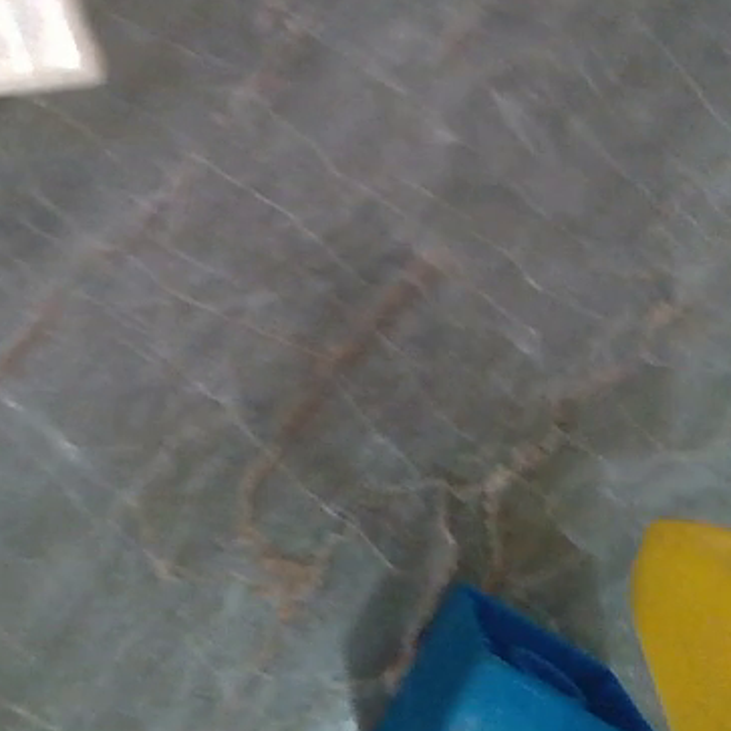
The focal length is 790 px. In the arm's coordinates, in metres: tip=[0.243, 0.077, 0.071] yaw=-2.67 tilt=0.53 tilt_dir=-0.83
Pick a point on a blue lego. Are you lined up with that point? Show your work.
Blue lego: pixel (494, 683)
Going straight down, the gripper lands at: (314, 465)
Error right in the picture ≈ 0.029 m
Error up in the picture ≈ -0.025 m
Picture right, in the arm's axes = (cos(yaw), sin(yaw)) = (cos(-2.67), sin(-2.67)) = (-0.891, -0.454)
Picture up, in the arm's axes = (-sin(yaw), cos(yaw)) = (0.454, -0.891)
Move = error right · picture right + error up · picture up = 0.029 · (-0.891, -0.454) + (-0.025) · (0.454, -0.891) = (-0.037, 0.009) m
Target = tip + move = (0.243, 0.077) + (-0.037, 0.009) = (0.206, 0.086) m
Length of the move = √((-0.037)² + 0.009²) = 0.038 m
Lined up (within 0.02 m)? 0.038 ≥ 0.02, so no
